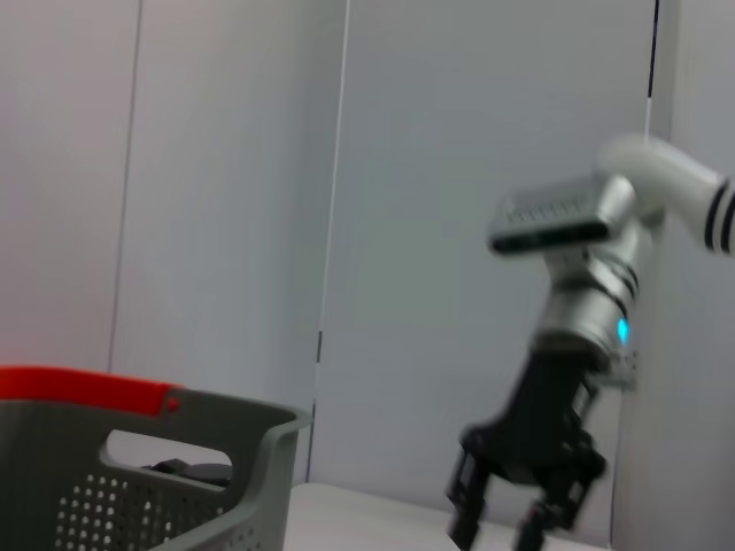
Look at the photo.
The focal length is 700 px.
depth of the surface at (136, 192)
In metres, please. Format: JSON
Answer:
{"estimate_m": 0.629}
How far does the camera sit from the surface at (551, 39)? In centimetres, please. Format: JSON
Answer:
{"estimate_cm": 88.7}
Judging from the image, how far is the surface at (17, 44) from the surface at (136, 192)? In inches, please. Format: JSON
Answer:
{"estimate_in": 6.2}
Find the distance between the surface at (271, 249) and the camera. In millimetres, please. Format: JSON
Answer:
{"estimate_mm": 845}
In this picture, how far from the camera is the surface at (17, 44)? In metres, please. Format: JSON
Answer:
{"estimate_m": 0.509}
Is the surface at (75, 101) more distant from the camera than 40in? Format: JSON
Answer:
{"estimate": false}
